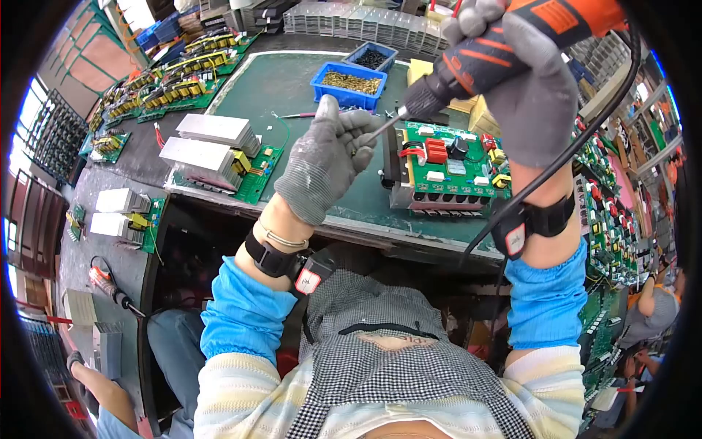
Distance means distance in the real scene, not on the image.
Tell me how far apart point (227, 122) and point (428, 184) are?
0.34 meters

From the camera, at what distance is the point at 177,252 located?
0.76m

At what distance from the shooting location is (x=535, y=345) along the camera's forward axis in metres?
0.15

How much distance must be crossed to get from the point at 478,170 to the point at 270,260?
1.047 feet

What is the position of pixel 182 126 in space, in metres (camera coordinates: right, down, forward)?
(-0.330, -0.178, 0.328)

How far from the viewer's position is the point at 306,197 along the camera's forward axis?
0.723ft

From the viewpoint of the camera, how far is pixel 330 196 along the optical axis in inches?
9.42

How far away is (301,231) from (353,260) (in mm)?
355

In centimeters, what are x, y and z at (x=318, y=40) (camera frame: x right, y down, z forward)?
(-9.8, -56.1, 55.2)

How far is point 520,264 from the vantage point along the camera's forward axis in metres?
0.21

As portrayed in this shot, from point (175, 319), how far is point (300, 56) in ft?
2.52

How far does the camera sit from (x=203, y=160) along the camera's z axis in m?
0.30

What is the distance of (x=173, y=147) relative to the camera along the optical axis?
1.003ft

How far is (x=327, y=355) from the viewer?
0.23 meters

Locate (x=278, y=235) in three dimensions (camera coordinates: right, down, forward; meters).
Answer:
(-0.077, 0.021, 0.235)

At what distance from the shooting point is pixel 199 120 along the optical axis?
331 mm

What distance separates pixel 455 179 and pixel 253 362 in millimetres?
347
